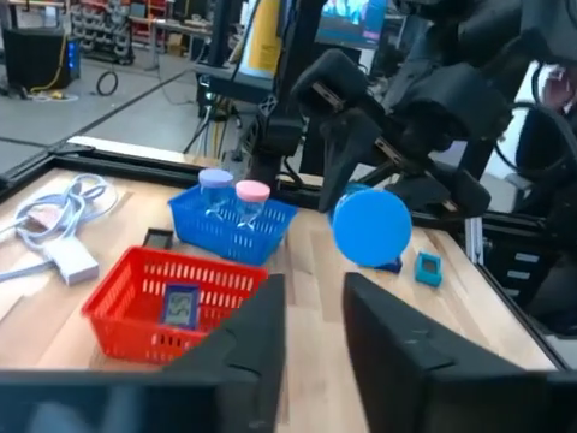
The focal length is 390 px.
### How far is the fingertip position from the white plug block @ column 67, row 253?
42.2 centimeters, roughly.

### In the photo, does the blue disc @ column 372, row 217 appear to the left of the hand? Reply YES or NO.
NO

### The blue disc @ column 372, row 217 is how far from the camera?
Looks like 21.8 centimeters.

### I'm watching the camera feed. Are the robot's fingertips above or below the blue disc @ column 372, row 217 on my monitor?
The robot's fingertips appear below the blue disc @ column 372, row 217 in the picture.

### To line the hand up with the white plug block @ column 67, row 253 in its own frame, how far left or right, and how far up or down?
You'd move 25.6 centimeters to the left and 13.2 centimeters down.

